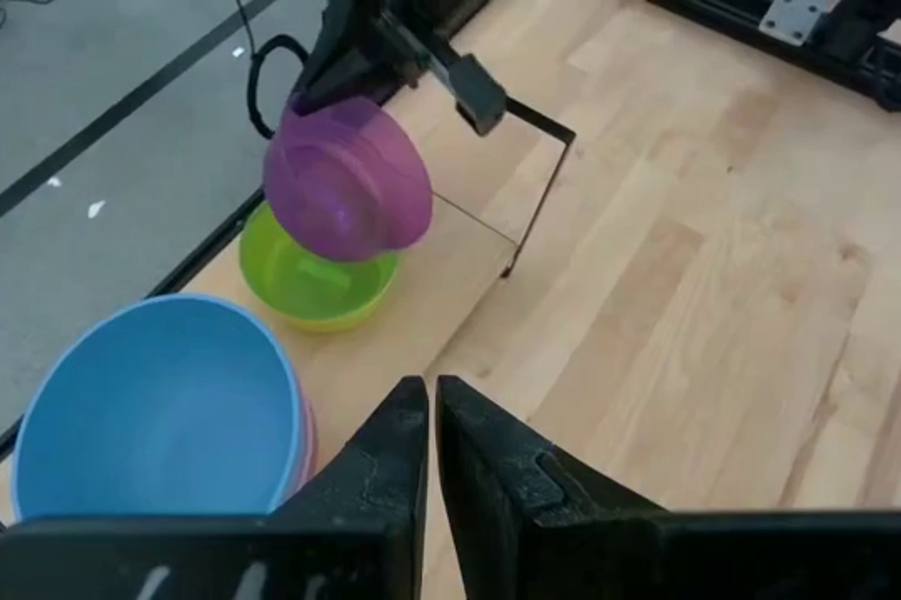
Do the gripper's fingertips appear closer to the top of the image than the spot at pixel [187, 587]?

Yes.

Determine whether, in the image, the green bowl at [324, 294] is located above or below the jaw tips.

Above.

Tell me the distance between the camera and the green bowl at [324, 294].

~433 millimetres.

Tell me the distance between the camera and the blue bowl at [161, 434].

~324 millimetres.

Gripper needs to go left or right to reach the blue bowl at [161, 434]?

Left.

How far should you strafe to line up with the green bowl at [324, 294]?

61 millimetres to the left.

